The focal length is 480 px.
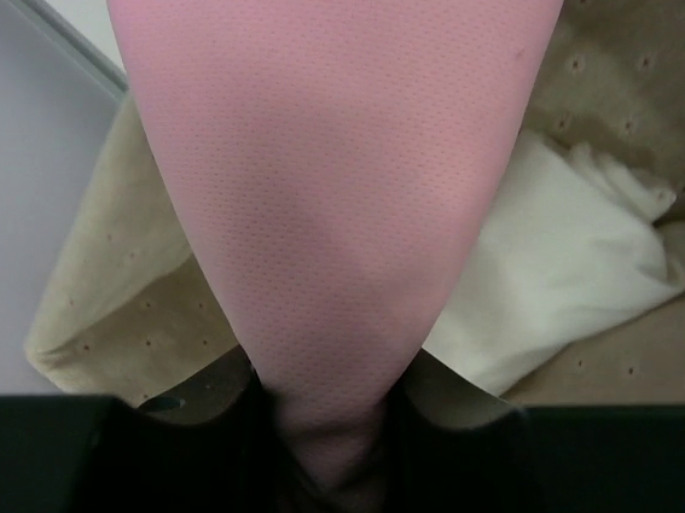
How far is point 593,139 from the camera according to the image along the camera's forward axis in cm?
27.0

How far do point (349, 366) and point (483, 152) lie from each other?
0.05 m

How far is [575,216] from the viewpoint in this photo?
23.4cm

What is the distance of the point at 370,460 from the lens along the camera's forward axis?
0.328ft

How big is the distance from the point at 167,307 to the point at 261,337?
239 mm

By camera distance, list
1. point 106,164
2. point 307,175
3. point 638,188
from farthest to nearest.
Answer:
point 638,188, point 106,164, point 307,175

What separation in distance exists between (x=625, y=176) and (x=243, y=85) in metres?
0.22

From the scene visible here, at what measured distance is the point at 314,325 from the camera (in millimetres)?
88

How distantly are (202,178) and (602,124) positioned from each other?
0.25m

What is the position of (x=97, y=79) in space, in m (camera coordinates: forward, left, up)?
(0.402, 0.213, 0.154)

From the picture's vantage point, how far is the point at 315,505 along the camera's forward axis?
3.99 inches

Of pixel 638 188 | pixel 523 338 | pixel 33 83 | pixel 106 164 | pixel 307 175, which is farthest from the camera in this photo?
pixel 33 83

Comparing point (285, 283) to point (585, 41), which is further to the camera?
point (585, 41)

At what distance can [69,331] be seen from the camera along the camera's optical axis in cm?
25.0

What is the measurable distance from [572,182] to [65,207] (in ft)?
1.07

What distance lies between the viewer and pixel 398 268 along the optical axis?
8.9 cm

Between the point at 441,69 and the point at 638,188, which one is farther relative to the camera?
the point at 638,188

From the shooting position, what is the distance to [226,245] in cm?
8.9

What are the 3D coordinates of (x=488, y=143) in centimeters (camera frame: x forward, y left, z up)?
(9.4, -2.9, 2.2)

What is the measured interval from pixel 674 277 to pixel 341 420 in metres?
0.22

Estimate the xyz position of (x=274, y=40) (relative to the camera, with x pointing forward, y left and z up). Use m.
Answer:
(0.082, 0.012, 0.038)

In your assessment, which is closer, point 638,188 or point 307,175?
point 307,175

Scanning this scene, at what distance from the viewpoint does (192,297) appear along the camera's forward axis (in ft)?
1.06
